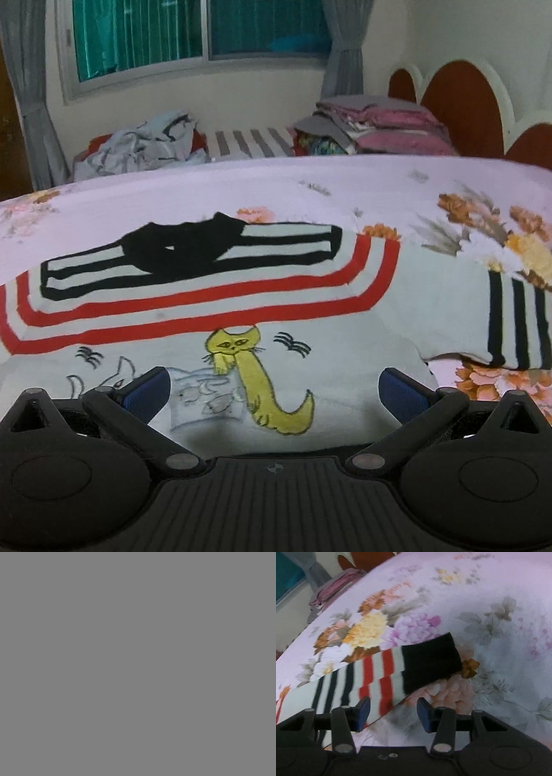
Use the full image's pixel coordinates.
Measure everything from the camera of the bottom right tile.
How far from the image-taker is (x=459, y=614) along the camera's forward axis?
25.4 cm

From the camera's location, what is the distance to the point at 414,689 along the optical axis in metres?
0.20

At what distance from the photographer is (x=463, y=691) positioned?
17.6cm

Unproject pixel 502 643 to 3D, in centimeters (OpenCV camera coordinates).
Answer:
(11.4, -2.5, 19.2)

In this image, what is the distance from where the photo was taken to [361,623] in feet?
1.19

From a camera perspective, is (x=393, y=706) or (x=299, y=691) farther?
(x=299, y=691)

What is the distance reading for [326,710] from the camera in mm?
226

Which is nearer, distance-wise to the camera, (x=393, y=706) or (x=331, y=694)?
(x=393, y=706)

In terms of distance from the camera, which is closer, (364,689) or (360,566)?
(364,689)

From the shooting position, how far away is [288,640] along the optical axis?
1469mm

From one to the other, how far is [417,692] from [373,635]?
165 mm

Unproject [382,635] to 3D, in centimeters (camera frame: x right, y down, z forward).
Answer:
(-5.7, -5.3, 29.8)

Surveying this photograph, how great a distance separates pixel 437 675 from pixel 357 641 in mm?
198

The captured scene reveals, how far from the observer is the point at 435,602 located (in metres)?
0.30

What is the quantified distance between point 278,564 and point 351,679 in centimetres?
199.6

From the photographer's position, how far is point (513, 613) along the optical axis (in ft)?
0.69

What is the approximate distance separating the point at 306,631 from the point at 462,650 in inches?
21.93

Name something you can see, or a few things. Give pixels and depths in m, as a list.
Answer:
- bedsheet (510, 598): 0.232 m
- black cuff (429, 661): 0.212 m
